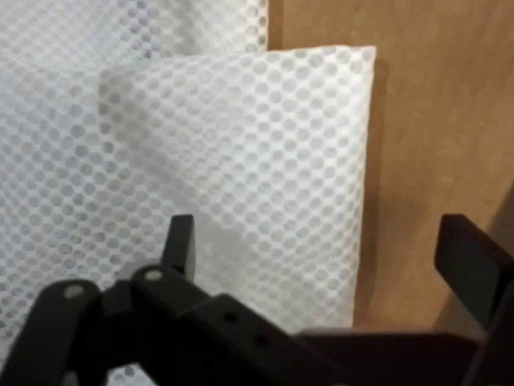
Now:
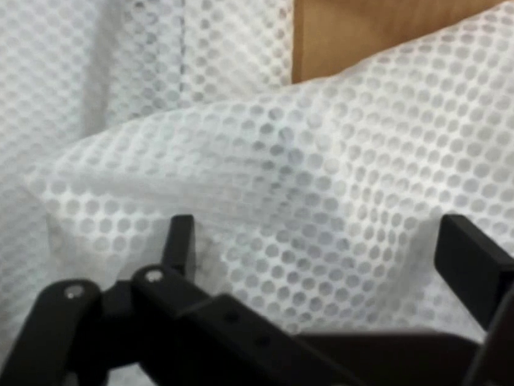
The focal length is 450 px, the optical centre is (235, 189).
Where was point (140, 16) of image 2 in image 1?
out of view
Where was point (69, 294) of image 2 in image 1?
on the gripper
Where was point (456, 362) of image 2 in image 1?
on the gripper
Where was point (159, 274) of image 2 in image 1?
on the gripper
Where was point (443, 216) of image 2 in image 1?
moved
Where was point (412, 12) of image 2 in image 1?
out of view
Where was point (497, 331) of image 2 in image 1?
on the gripper
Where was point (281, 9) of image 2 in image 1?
out of view
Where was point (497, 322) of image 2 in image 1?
on the gripper
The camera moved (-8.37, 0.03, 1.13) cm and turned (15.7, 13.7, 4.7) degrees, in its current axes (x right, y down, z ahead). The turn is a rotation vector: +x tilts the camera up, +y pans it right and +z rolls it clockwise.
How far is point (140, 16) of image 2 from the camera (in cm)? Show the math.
In image 1: out of view, so can't triangulate
Depth by eye ≈ 17.0 cm
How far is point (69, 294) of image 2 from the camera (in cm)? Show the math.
In image 1: it moves with the camera, so can't triangulate
Depth by eye ≈ 10.5 cm
